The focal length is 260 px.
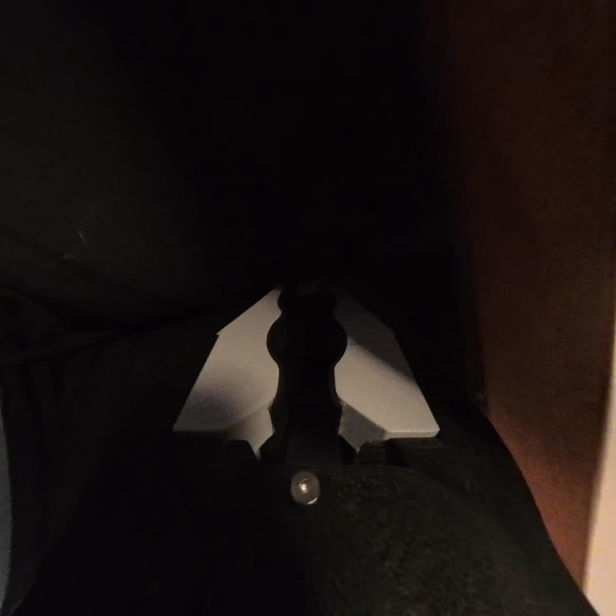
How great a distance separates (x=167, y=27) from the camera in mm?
78

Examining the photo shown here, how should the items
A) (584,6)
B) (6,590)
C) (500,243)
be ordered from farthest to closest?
(6,590) > (500,243) > (584,6)

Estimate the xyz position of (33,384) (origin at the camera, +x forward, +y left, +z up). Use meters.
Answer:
(0.143, 0.152, -0.043)

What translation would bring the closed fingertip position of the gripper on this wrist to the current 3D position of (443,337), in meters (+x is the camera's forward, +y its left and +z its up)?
(-0.053, -0.053, -0.025)

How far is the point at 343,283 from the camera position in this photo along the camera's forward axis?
0.121 meters

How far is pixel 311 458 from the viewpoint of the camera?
0.124 meters

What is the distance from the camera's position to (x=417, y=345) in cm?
10.4

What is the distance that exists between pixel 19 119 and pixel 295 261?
0.348 ft

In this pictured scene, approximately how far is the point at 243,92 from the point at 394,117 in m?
0.051

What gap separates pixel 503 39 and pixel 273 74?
0.069 m

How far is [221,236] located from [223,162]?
2.9 centimetres

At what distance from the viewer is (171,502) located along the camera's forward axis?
4.8 cm

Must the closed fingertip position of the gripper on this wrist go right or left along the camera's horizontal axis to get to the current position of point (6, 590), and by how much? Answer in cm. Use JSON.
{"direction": "left", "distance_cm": 15.9}

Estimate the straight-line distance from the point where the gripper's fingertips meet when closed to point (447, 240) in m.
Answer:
0.080

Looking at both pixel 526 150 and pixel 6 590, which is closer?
pixel 526 150

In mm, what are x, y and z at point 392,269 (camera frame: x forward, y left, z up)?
(112, -36, 17)

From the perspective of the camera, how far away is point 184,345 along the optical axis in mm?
141

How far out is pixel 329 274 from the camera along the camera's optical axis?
123 mm

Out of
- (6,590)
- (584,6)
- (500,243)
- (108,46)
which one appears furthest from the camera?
(6,590)

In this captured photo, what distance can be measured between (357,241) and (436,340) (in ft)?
0.171

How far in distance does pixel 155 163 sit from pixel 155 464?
0.100 meters

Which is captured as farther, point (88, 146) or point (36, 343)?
point (36, 343)

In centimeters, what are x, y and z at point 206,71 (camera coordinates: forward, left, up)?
(8.3, 3.3, 7.6)

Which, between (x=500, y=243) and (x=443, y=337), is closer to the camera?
(x=500, y=243)

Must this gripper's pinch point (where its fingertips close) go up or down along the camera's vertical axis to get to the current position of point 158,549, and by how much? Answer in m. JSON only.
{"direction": "down", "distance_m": 0.053}

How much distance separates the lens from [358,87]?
0.084m

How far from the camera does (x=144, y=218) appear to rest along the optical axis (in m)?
0.106
